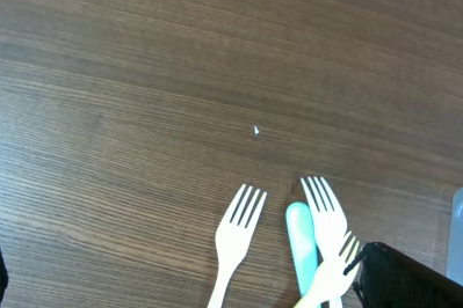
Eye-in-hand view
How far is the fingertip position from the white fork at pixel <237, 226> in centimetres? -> 20.3 cm.
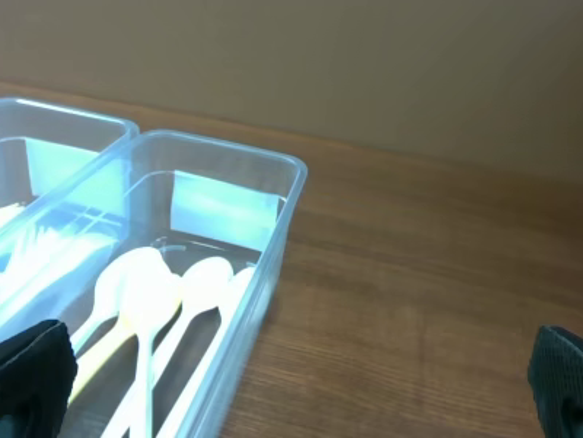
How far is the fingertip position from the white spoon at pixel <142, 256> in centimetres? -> 29.9 cm.
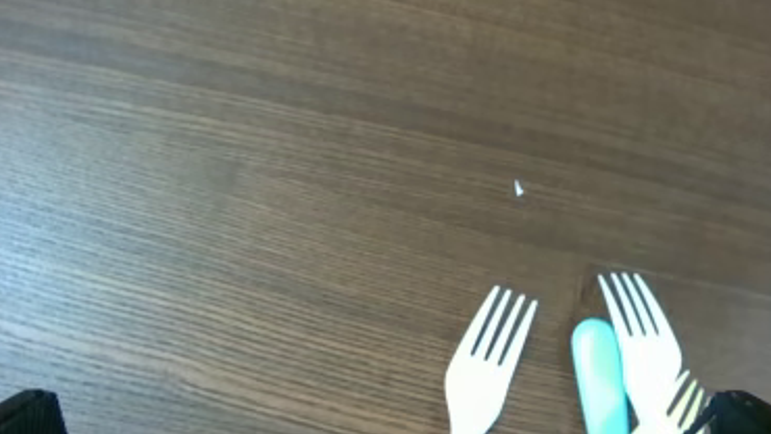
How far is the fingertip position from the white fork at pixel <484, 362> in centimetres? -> 20.3 cm.
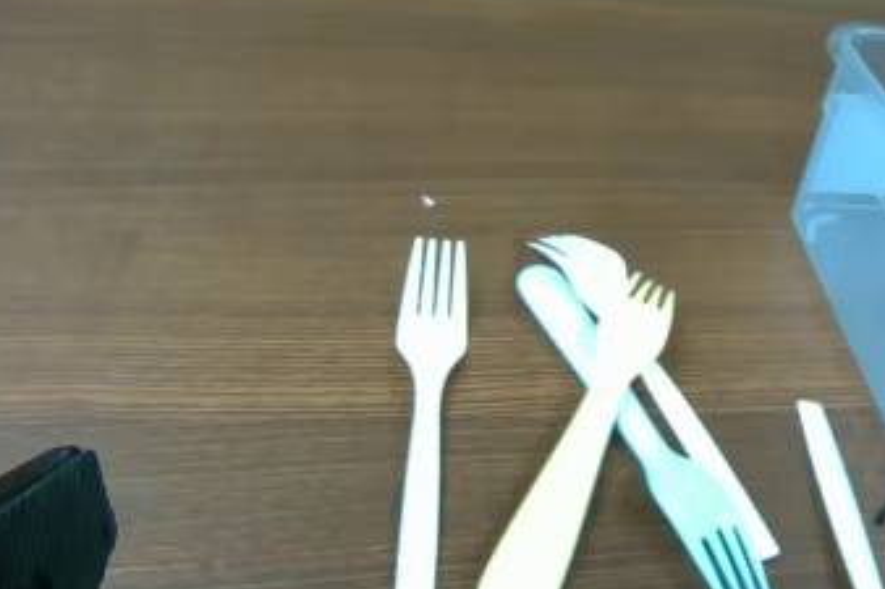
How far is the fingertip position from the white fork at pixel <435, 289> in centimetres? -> 26.3 cm.
